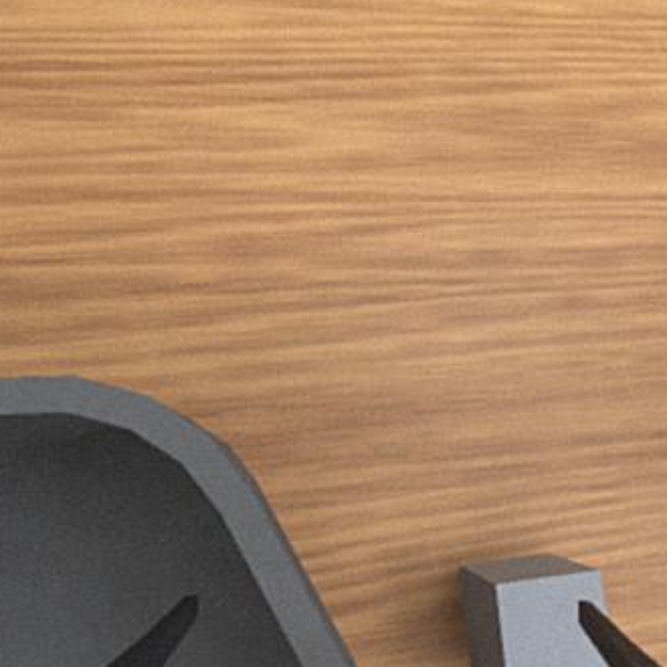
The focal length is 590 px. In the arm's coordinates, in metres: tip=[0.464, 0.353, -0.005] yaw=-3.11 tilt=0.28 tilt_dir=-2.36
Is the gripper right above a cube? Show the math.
Cube: at (532, 629)
Where the gripper would land: (349, 563)
Gap right in the picture ≈ 0.045 m
Gap up in the picture ≈ -0.013 m
Picture right, in the arm's axes = (cos(yaw), sin(yaw)) = (cos(-3.11), sin(-3.11)) = (-1.000, -0.032)
Picture up, in the arm's axes = (-sin(yaw), cos(yaw)) = (0.032, -1.000)
Move = gap right * picture right + gap up * picture up = 0.045 * (-1.000, -0.032) + (-0.013) * (0.032, -1.000) = (-0.045, 0.012) m
New position = tip + move = (0.464, 0.353) + (-0.045, 0.012) = (0.419, 0.365) m
Length of the move = sqrt((-0.045)^2 + 0.012^2) = 0.047 m
Lined up (within 0.02 m)? 0.047 >= 0.02, so no
